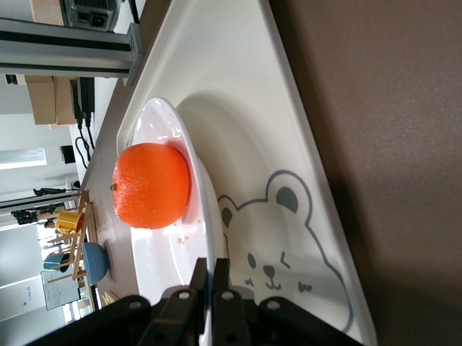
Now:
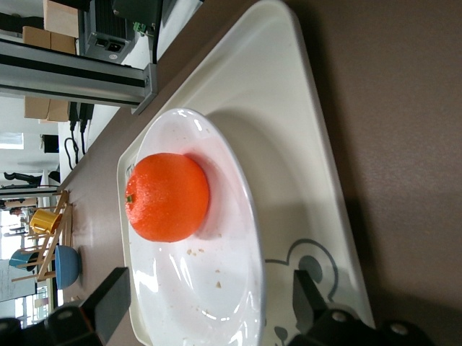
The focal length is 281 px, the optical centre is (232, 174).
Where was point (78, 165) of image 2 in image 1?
[90, 162]
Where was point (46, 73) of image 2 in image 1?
[23, 44]
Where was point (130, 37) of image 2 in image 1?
[112, 7]
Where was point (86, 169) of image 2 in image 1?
[97, 164]
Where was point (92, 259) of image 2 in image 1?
[116, 250]
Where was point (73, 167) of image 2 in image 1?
[87, 165]
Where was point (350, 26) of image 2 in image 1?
out of view
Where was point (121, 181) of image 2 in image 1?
hidden
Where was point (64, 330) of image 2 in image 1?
on the gripper
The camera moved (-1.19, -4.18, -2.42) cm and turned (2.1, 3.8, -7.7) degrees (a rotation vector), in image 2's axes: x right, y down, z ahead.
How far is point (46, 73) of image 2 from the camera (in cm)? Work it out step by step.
Same point in image 1: (23, 44)
Lens distortion: small
With the camera's turn undone = (23, 44) rotated by (-2.1, -3.8, 7.7) degrees = (17, 21)
Shift in y = 21 − 73 = -52 px
Pixels from centre = 21 − 174 = -153 px
Depth = (focal length × move down − pixels from centre × move ahead) ÷ shift = (281 × (-4.18) − (-153) × (-2.42)) ÷ (-52) = (-1174.58 − 370.26) ÷ (-52) = -1544.84 ÷ (-52) = 29.7 cm
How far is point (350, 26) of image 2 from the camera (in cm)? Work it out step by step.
Same point in image 1: out of view, so can't triangulate
Depth ≈ 14.4 cm
